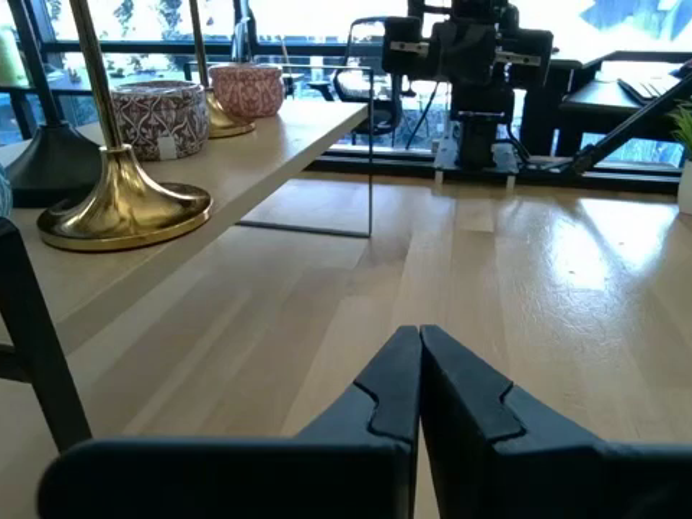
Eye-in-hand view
60 cm: is point <136, 129> farther than that from the camera?
[1] No [2] Yes
=> [1] No
Next, the distance between point <116, 270> and point <136, 129>.
[1] 27.9 cm [2] 13.7 cm
=> [2] 13.7 cm
What's farther from the viewpoint: point <545, 258> or point <277, 202>?
[1] point <545, 258> [2] point <277, 202>
=> [2] point <277, 202>
Depth comparison between point <103, 349> and point <142, 280>: which is farther?
[1] point <103, 349> [2] point <142, 280>
=> [1] point <103, 349>
